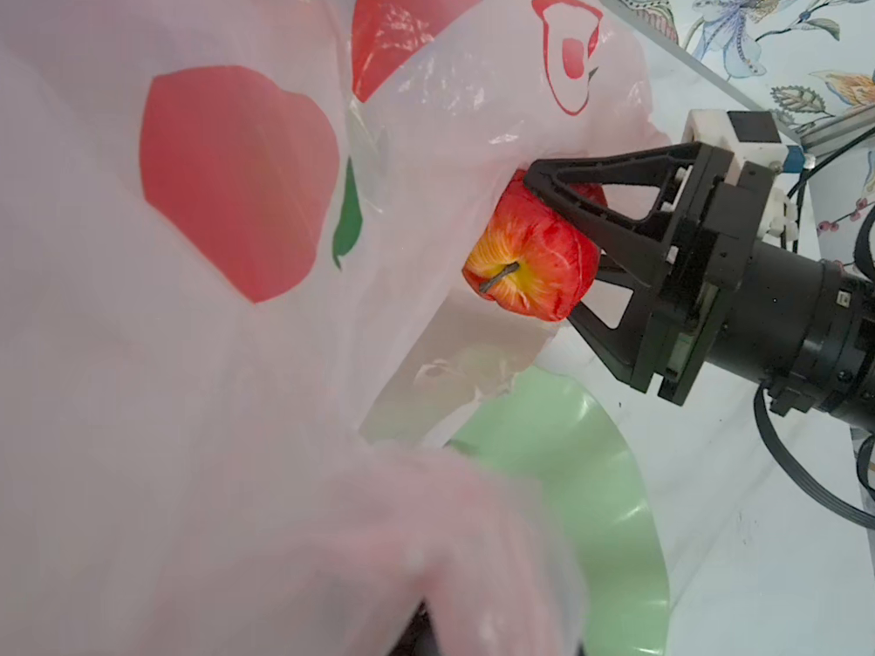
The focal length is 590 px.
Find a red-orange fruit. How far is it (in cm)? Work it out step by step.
Location: (527, 268)
Endpoints: (508, 310), (559, 215)
Apparent span = sqrt((559 - 508)^2 + (310 - 215)^2) = 108 px
Physical span: about 4.5 cm
Distance from the camera = focal length * physical span / apparent span = 590 * 4.5 / 108 = 24.6 cm
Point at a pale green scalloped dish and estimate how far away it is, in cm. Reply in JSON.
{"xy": [568, 480], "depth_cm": 32.9}
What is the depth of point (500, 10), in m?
0.216
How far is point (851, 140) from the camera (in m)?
0.823
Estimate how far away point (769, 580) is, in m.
0.517
